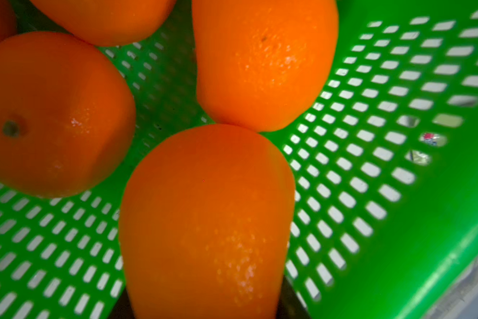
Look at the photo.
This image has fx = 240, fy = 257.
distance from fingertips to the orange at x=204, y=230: 1.8in.
